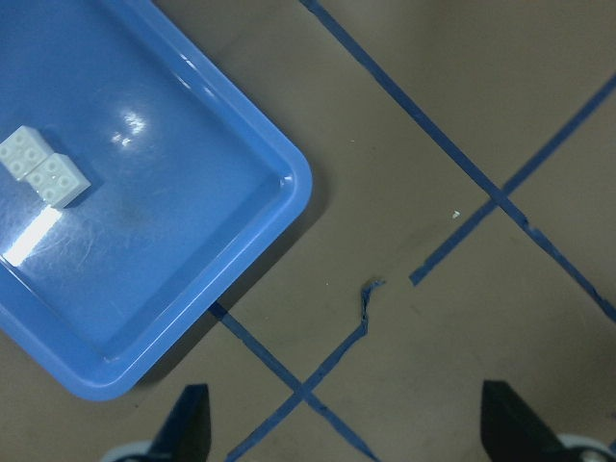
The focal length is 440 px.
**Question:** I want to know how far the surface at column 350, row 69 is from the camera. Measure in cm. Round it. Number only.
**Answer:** 37

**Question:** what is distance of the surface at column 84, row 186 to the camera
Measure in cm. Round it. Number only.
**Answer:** 37

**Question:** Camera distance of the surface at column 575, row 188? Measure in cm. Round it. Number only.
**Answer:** 38

